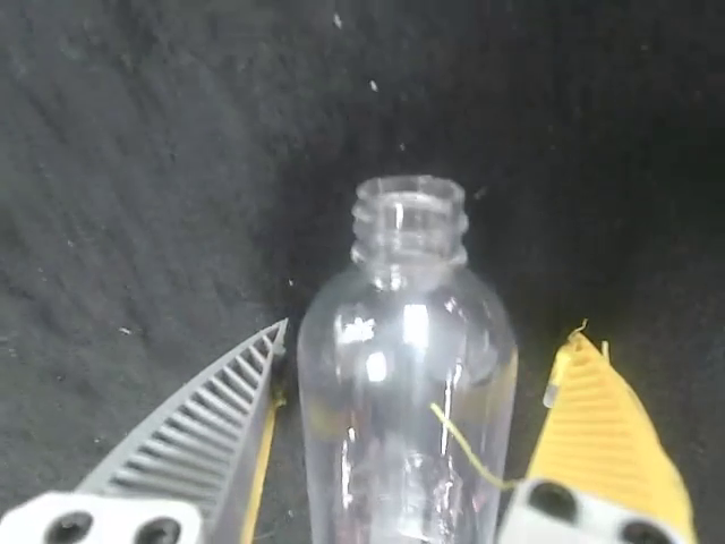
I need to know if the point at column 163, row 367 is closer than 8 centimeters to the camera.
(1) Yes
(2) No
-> 2
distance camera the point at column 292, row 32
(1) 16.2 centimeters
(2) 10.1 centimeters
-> 2
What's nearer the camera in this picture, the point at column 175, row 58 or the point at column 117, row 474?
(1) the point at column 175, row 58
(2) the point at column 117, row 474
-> 2
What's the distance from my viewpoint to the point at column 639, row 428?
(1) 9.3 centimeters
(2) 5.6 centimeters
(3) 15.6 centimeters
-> 1
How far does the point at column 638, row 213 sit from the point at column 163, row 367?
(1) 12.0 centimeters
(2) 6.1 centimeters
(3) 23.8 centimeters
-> 1
